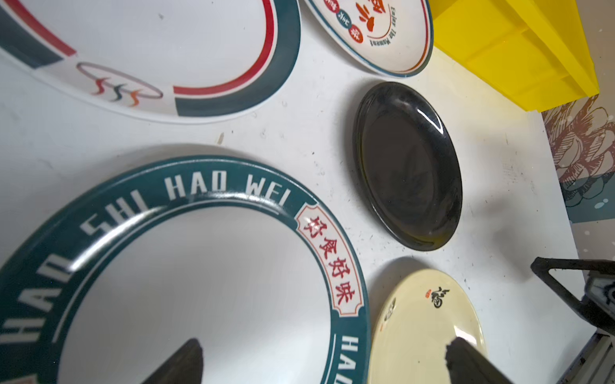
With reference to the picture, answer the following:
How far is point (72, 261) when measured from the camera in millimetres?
114

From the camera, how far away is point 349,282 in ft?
0.59

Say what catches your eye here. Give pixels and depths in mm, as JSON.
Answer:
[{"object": "glossy round HAO WEI plate", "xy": [192, 295], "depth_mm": 140}]

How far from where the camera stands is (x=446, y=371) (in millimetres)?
231

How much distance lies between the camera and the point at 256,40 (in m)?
0.19

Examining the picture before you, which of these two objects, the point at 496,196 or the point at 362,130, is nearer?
the point at 362,130

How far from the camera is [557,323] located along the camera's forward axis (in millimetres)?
378

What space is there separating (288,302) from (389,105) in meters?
0.18

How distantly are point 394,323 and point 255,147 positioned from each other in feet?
0.55

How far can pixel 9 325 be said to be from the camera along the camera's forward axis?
100 mm

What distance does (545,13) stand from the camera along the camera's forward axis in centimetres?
49.1

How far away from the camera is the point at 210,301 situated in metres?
0.14

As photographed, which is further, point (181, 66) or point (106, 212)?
point (181, 66)

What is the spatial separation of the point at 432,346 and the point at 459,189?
14.9 centimetres

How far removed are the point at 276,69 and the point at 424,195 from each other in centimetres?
18.0

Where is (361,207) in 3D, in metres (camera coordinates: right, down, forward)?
(0.045, 0.012, 0.219)

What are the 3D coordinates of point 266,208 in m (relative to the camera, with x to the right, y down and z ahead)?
(-0.025, 0.009, 0.166)
